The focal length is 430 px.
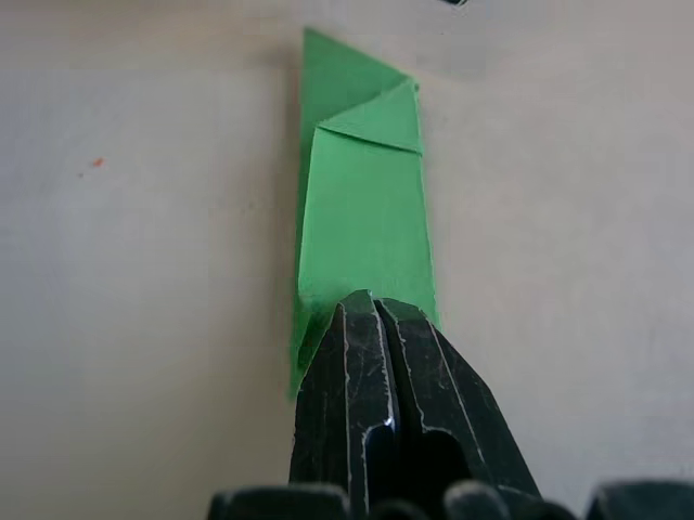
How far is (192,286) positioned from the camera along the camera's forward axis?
11.5 centimetres

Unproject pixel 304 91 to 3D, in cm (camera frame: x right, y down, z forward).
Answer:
(-1.5, -5.8, 14.7)

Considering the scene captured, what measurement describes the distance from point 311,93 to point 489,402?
0.118 meters

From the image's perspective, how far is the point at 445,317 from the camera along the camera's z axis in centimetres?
11.4

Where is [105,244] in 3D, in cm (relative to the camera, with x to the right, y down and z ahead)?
(-7.0, -0.4, 12.2)

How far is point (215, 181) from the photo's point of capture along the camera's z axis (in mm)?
135

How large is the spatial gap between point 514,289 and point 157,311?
0.098m

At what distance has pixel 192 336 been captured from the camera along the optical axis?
4.19 inches

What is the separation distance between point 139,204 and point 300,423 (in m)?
0.098

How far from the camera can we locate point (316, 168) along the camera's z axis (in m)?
0.125

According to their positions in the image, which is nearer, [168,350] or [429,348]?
[429,348]

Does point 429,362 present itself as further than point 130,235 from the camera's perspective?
No

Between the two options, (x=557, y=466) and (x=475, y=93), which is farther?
(x=475, y=93)

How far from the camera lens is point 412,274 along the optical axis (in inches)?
4.54

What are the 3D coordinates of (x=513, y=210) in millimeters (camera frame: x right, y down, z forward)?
(53, -15, 134)

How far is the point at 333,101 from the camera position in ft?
0.468

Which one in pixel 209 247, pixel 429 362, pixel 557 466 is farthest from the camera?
pixel 209 247

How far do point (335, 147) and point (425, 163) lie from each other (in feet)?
0.101

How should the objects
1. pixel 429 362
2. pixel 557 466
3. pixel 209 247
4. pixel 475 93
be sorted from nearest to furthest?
1. pixel 429 362
2. pixel 557 466
3. pixel 209 247
4. pixel 475 93

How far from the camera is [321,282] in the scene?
0.108m

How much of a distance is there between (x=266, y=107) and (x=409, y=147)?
0.184 ft

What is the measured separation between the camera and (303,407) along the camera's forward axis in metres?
0.063

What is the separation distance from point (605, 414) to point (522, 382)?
0.069 ft
